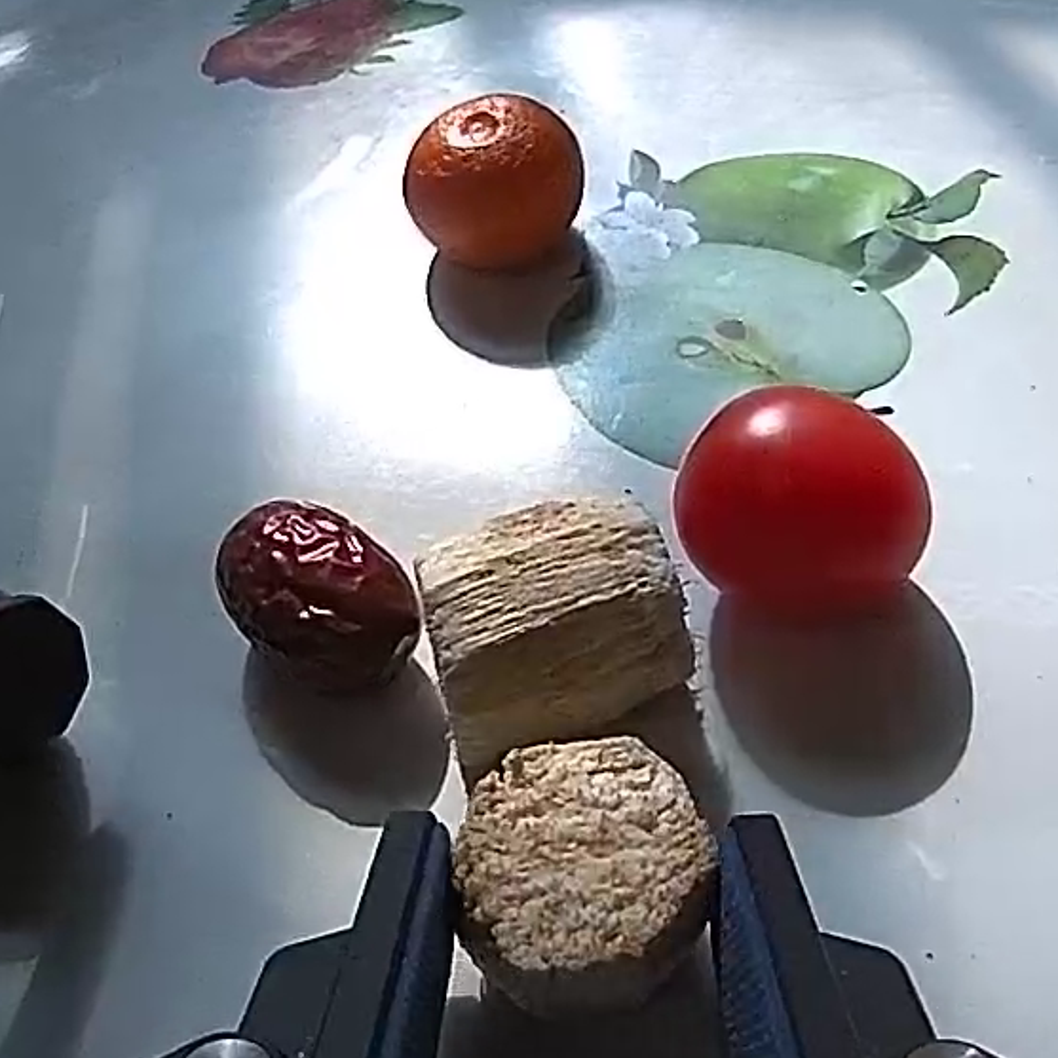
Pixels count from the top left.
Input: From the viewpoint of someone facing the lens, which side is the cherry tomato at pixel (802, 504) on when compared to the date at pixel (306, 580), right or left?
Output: Left
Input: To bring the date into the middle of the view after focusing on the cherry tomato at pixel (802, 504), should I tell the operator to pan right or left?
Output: Left
